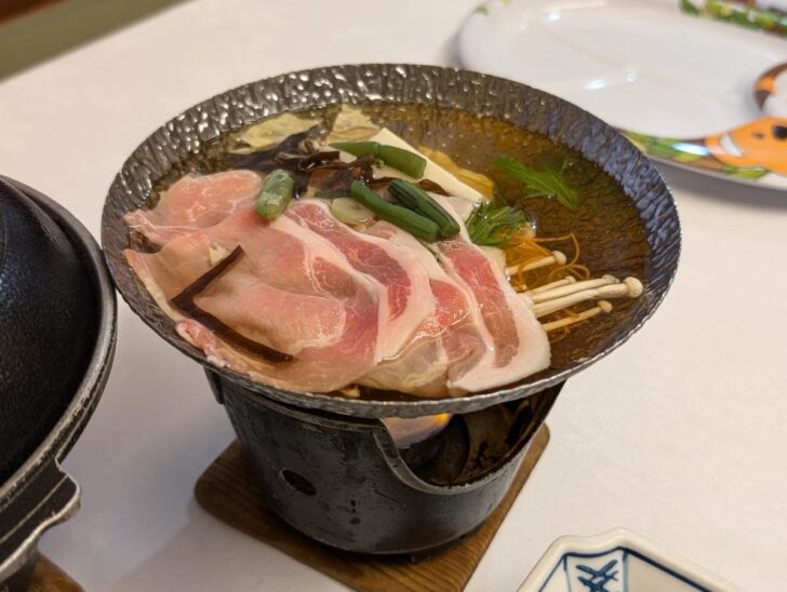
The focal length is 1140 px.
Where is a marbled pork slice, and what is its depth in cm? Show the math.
Location: (272, 300)
Opposite edges: (128, 251), (374, 348)
Size in the image = √((374 − 128)² + (348 − 251)²) = 264 px
Real size ≈ 8.7 cm
Distance = focal length × real size ÷ size in the image = 1140 × 8.7 ÷ 264 = 37.6 cm
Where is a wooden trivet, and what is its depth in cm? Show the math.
Location: (341, 565)
Opposite edges: (198, 500), (483, 549)
Size in the image = √((483 − 198)² + (549 − 500)²) = 289 px
Real size ≈ 10.8 cm
Distance = focal length × real size ÷ size in the image = 1140 × 10.8 ÷ 289 = 42.6 cm
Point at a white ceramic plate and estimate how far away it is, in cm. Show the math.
Location: (618, 567)
Opposite edges: (538, 563), (739, 589)
Size in the image = √((739 − 538)² + (589 − 563)²) = 203 px
Real size ≈ 6.7 cm
Distance = focal length × real size ÷ size in the image = 1140 × 6.7 ÷ 203 = 37.6 cm
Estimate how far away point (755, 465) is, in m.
0.457
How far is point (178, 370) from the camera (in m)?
0.487
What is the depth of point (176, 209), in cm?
40.4
